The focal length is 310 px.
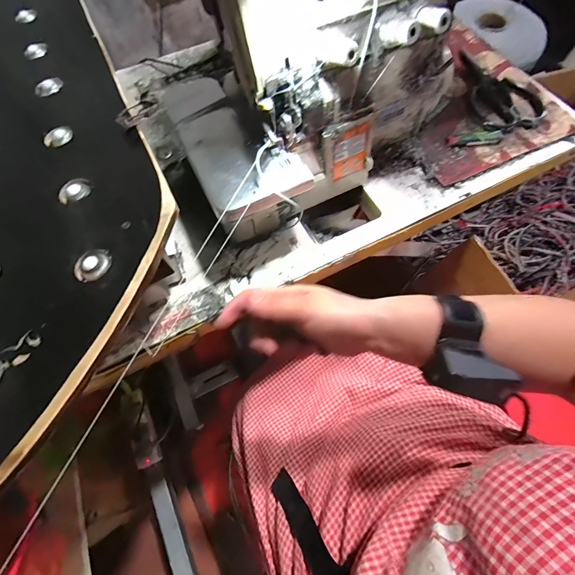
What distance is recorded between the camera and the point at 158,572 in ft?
2.813

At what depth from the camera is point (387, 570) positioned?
0.214m

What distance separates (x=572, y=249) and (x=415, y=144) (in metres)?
0.556

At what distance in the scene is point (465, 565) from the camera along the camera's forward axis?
0.606 ft

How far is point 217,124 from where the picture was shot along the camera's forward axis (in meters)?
0.380

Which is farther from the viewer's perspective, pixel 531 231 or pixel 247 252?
pixel 531 231

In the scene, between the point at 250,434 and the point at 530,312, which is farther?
the point at 250,434

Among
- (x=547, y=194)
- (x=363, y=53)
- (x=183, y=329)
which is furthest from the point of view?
(x=547, y=194)

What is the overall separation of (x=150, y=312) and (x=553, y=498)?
394 mm

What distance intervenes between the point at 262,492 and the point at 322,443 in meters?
0.118

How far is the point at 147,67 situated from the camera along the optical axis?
0.585 m

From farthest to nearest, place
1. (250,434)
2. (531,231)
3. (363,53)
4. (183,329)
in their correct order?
(531,231)
(250,434)
(183,329)
(363,53)

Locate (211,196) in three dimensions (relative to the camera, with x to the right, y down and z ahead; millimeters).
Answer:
(-84, -100, 342)

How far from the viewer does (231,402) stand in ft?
3.316

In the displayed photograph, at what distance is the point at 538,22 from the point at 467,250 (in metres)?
0.671

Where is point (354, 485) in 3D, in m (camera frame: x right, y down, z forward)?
(0.079, 0.235, 0.370)

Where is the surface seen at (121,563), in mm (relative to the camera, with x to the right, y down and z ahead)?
(-450, 746, 843)

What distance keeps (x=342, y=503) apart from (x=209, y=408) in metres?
0.738

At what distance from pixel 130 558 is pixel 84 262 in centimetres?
98.2

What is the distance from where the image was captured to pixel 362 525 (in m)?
0.336

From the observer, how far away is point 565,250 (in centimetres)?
73.4

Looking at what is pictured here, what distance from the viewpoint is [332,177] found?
0.413 metres
